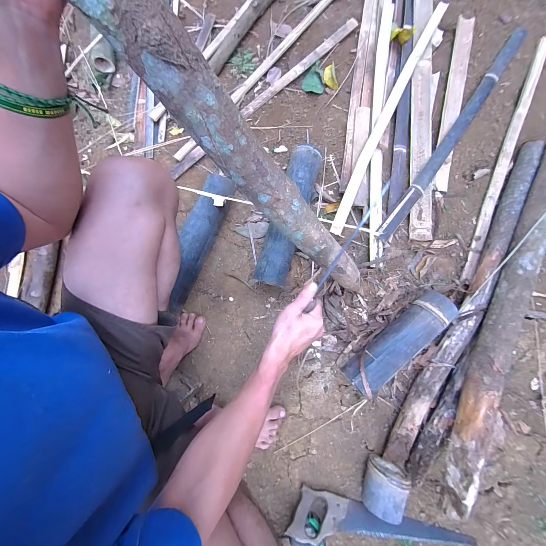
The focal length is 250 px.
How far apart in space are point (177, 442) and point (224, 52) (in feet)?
3.83

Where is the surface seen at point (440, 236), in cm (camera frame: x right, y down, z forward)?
(49.4, -10.9, 73.3)

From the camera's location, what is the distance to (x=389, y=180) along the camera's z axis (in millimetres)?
778

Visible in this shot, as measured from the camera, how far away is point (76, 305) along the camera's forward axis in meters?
0.39

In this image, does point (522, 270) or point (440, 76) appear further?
point (440, 76)

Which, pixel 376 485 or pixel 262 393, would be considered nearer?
pixel 262 393

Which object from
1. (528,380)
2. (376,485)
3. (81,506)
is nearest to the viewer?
(81,506)

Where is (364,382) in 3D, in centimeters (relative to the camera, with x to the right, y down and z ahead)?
(21.3, 25.5, 57.6)

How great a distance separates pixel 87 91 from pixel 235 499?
130.4 centimetres

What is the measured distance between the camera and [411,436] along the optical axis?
1.920 ft

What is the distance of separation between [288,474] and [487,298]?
2.204ft

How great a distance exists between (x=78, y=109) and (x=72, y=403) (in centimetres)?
109.0

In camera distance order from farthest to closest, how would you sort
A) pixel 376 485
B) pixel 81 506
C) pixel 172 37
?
pixel 376 485, pixel 172 37, pixel 81 506

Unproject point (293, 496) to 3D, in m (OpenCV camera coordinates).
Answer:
(0.053, 0.560, 0.622)

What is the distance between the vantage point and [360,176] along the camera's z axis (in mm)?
733

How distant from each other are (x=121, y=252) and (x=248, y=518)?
17.23 inches

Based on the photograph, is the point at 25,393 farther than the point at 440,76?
No

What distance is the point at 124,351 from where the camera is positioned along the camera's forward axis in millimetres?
429

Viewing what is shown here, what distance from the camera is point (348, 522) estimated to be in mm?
569

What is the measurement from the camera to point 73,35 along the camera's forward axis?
3.157ft

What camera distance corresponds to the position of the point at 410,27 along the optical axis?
800mm

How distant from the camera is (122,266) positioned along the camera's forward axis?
0.38 metres

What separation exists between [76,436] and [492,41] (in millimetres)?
1466
